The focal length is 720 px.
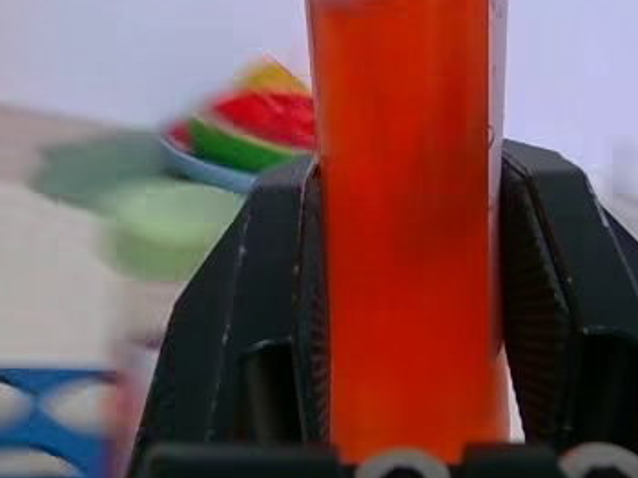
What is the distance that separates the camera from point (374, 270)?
0.288 ft

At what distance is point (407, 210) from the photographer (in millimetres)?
84

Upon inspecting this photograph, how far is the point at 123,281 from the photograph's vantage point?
0.157m

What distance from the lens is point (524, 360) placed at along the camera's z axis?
0.262ft

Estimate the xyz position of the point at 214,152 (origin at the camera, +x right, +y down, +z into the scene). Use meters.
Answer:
(-0.072, -0.061, 0.505)

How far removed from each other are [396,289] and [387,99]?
0.074 feet

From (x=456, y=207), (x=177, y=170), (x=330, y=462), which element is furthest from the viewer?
(x=177, y=170)

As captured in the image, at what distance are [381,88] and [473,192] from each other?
0.016 meters

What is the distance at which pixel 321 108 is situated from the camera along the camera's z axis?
87 millimetres

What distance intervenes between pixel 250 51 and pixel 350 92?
0.554 metres

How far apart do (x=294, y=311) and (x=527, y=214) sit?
2.9 centimetres

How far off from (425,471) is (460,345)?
3.1cm

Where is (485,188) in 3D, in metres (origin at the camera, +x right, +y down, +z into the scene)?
(0.020, -0.006, 0.084)

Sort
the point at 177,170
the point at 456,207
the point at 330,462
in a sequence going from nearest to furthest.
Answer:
the point at 330,462 → the point at 456,207 → the point at 177,170

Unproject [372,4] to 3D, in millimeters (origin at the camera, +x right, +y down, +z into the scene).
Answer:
(6, -26, 79)

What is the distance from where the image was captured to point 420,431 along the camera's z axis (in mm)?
94

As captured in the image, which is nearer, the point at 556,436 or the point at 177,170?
the point at 556,436

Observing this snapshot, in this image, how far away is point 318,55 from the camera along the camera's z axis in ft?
0.280

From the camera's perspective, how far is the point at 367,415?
0.312ft

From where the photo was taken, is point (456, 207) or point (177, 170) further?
point (177, 170)

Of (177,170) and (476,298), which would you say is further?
(177,170)

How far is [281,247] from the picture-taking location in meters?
0.077
